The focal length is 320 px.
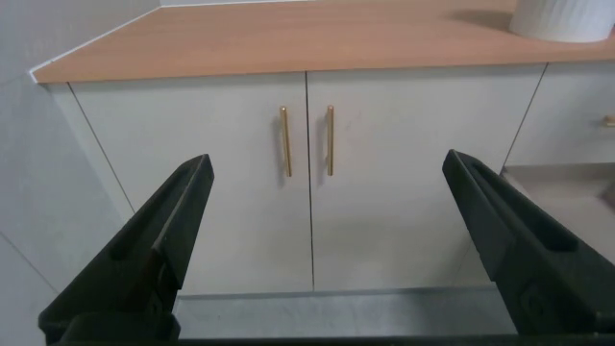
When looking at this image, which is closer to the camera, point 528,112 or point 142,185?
point 528,112

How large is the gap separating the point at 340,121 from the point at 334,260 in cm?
42.4

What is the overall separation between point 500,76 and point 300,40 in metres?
0.360

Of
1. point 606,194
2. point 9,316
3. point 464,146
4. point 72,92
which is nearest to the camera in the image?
point 9,316

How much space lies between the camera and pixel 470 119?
1.887 ft

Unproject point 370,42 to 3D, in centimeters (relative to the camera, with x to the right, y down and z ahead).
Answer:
(11.9, -25.1, 57.8)

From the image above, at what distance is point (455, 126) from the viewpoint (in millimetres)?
584

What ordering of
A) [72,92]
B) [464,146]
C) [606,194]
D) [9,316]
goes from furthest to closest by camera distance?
1. [606,194]
2. [464,146]
3. [72,92]
4. [9,316]

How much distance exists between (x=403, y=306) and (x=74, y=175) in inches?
37.29

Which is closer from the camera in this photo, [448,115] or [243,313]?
[448,115]

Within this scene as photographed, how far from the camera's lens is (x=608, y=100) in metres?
0.561

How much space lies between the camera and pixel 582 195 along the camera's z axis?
79.7cm

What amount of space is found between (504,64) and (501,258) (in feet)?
1.771

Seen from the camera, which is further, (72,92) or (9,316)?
(72,92)

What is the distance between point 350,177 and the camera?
2.165 ft

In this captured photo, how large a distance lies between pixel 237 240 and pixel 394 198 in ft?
1.289

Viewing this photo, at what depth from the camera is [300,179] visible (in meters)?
0.662

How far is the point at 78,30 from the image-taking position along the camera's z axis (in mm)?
601

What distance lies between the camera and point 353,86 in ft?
1.743

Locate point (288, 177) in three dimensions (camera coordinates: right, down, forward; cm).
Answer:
(-3.7, -0.2, 65.7)

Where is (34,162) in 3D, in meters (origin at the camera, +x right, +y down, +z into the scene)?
(-0.447, -0.025, 0.506)

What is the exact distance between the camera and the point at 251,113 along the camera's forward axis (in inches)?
22.07

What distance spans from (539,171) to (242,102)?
2.240ft
